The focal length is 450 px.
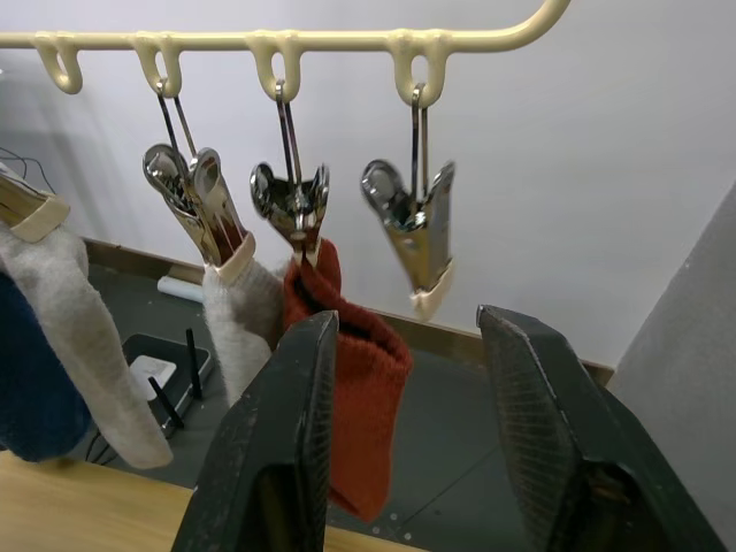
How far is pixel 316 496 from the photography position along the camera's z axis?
66 millimetres

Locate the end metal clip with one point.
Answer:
(418, 237)

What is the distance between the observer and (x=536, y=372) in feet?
0.24

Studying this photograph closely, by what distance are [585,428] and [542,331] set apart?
21 mm

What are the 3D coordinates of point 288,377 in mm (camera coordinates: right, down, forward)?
(-13, 16, 72)

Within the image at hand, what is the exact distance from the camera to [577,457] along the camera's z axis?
0.198 ft

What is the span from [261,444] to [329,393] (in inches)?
0.89

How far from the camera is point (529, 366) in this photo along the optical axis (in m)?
0.07

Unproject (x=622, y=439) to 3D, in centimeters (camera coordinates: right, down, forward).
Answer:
(3.6, 2.3, 6.2)

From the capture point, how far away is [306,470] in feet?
0.20

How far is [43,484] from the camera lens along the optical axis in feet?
1.08

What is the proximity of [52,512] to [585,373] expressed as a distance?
392 millimetres

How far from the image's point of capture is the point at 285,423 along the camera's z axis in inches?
2.52

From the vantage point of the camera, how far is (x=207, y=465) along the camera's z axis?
0.200ft
